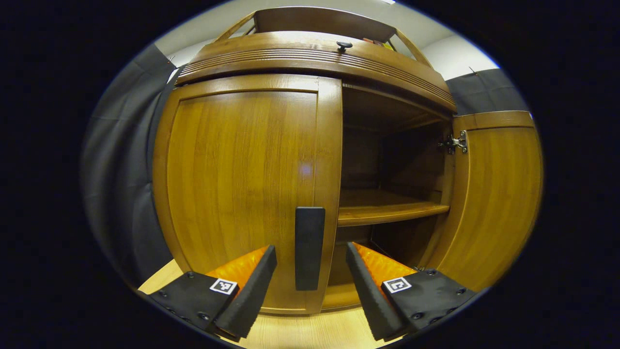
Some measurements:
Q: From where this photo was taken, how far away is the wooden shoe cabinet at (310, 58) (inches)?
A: around 6.4 inches
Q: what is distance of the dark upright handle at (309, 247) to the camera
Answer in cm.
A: around 17.7 centimetres
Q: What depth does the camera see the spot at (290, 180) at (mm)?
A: around 180 millimetres
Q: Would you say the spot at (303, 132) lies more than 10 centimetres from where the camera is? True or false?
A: true
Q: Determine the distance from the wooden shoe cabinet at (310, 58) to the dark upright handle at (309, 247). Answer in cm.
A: around 29.7 centimetres
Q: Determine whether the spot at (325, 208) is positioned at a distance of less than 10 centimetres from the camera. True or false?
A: false
